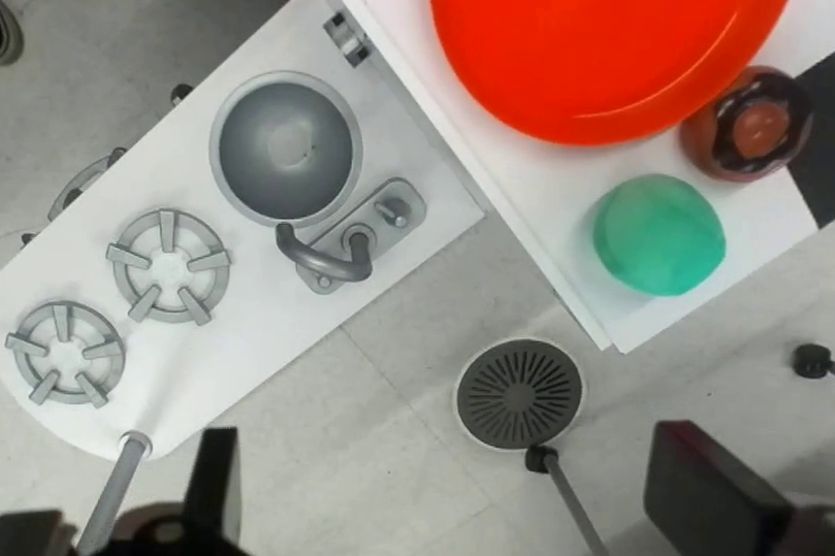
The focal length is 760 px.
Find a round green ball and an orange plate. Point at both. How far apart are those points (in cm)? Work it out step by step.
Round green ball: pixel (660, 234), depth ≈ 39.8 cm
Orange plate: pixel (607, 61), depth ≈ 40.7 cm
Gap in the image plane ≈ 9.8 cm
Depth gap = 40.7 - 39.8 = 0.9 cm
Distance = √(gap in the image plane² + depth gap²) = √(9.8² + 0.9²) = 9.8 cm
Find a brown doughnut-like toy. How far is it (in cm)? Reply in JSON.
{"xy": [748, 126], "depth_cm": 40.0}
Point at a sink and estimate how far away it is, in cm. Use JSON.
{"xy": [287, 150], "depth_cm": 82.6}
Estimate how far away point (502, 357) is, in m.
1.351
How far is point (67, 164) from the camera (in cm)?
125.4
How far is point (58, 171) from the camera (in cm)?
125.9
